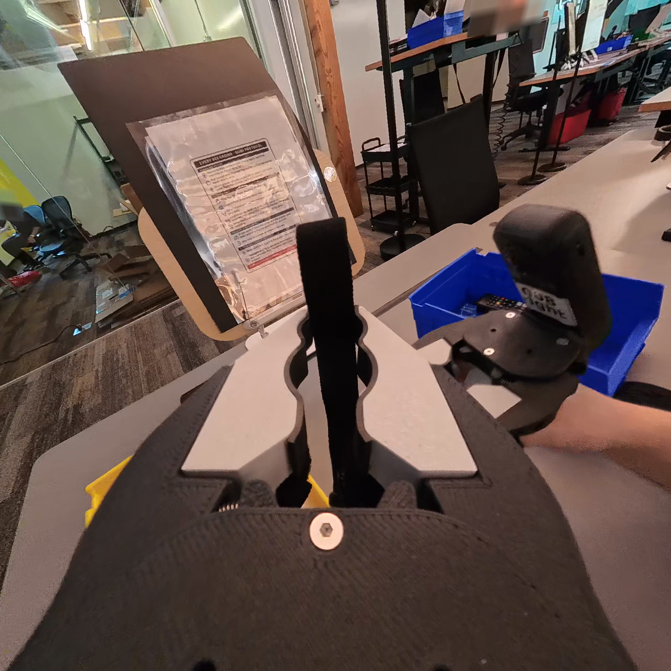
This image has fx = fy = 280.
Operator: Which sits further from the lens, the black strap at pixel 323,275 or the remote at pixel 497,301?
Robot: the remote
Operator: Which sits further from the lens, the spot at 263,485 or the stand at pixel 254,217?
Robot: the stand at pixel 254,217
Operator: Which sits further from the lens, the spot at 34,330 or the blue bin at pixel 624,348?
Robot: the spot at 34,330
